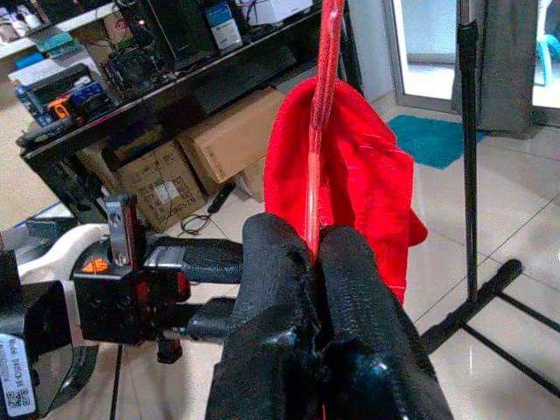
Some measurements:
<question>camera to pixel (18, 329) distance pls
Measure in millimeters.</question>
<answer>~144 mm</answer>
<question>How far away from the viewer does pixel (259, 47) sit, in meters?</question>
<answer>~1.277 m</answer>
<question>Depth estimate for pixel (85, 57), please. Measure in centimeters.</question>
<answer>~149.9 cm</answer>
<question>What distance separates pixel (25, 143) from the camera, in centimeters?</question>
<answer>~113.7 cm</answer>
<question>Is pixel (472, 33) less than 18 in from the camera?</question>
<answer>no</answer>
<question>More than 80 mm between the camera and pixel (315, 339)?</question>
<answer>no</answer>
